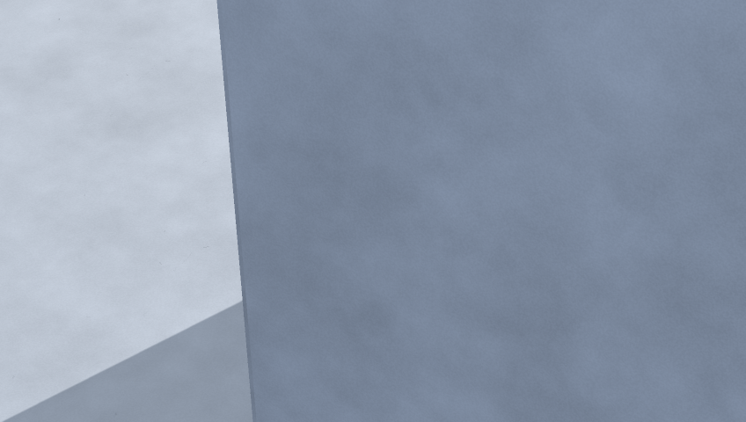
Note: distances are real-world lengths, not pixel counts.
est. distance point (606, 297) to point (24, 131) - 18.6 inches
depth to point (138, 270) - 44.1 inches
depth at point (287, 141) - 33.9 inches
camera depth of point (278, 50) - 33.0 inches
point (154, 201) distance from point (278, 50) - 13.3 inches
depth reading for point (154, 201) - 45.8 inches
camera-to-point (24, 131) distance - 47.8 inches
